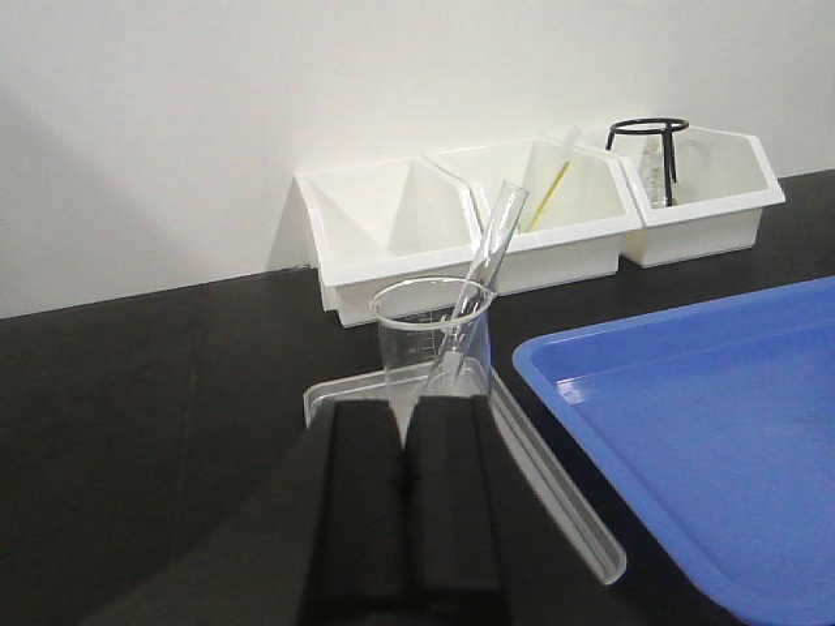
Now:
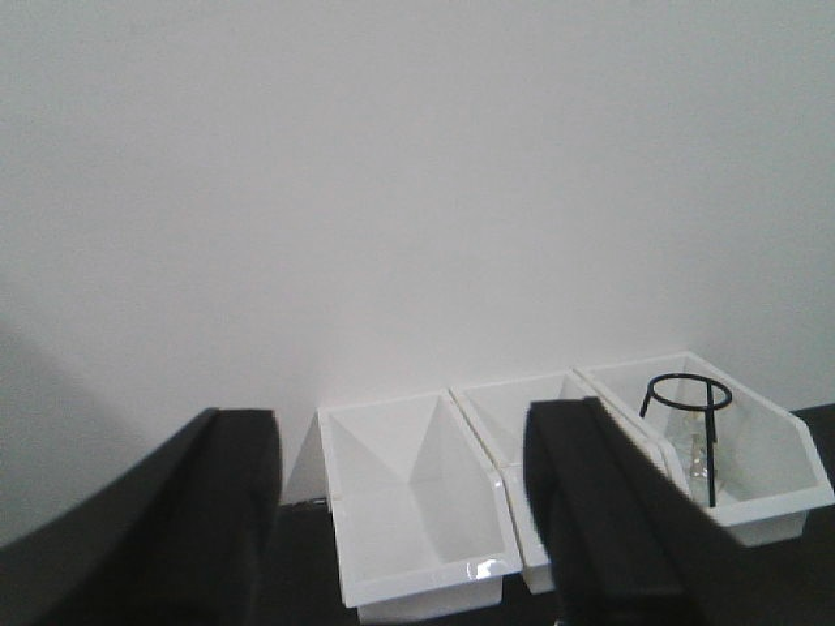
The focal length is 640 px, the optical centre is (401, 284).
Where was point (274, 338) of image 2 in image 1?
[247, 98]
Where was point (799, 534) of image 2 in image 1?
[753, 243]
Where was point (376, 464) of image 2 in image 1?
[355, 230]
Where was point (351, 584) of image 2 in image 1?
[331, 271]
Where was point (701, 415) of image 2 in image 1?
[659, 140]
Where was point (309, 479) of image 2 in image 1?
[292, 245]
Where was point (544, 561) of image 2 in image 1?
[509, 246]
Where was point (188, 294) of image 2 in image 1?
[158, 48]
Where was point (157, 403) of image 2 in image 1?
[138, 165]
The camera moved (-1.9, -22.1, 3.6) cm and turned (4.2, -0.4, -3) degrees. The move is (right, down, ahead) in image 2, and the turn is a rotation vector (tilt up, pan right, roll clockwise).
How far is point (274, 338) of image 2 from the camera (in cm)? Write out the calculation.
Same point in image 1: (247, 98)
Lens distortion: small
Without the rotation = (247, 98) rotated by (-4.2, 0.4, 3) degrees = (263, 141)
Shift in y = 141 - 338 = -197 px
Pixels from centre = 141 - 284 = -143 px
Depth = (focal length * move down - pixels from centre * move ahead) / shift = (640 * (-22.1) - (-143) * 3.6) / (-197) = (-14144 - (-514.8)) / (-197) = -13629.2 / (-197) = 69.2 cm
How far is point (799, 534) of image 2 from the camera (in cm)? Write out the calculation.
Same point in image 1: (753, 243)
Lens distortion: small
Without the rotation = (753, 243) rotated by (-4.2, 0.4, 3) degrees = (759, 309)
Shift in y = 309 - 534 = -225 px
Pixels from centre = 309 - 284 = 25 px
Depth = (focal length * move down - pixels from centre * move ahead) / shift = (640 * (-22.1) - 25 * 3.6) / (-225) = (-14144 - 90) / (-225) = -14234 / (-225) = 63.3 cm
